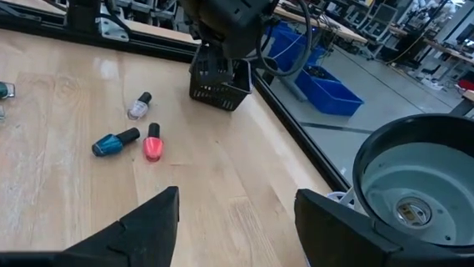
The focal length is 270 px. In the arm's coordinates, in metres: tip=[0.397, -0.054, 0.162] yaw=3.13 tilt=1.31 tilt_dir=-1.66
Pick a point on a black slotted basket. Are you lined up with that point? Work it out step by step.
Black slotted basket: pixel (220, 87)
Where the gripper would land if it went straight down: below the picture
Error right in the picture ≈ 0.037 m
Error up in the picture ≈ 0.352 m
Picture right, in the arm's axes = (cos(yaw), sin(yaw)) = (cos(3.13), sin(3.13)) = (-1.000, 0.012)
Picture up, in the arm's axes = (-sin(yaw), cos(yaw)) = (-0.012, -1.000)
Move = error right * picture right + error up * picture up = 0.037 * (-1.000, 0.012) + 0.352 * (-0.012, -1.000) = (-0.041, -0.352) m
Goal = tip + move = (0.397, -0.054) + (-0.041, -0.352) = (0.356, -0.406) m
Distance to move = sqrt((-0.041)^2 + (-0.352)^2) = 0.354 m
Lined up (within 0.02 m)? 0.354 >= 0.02, so no
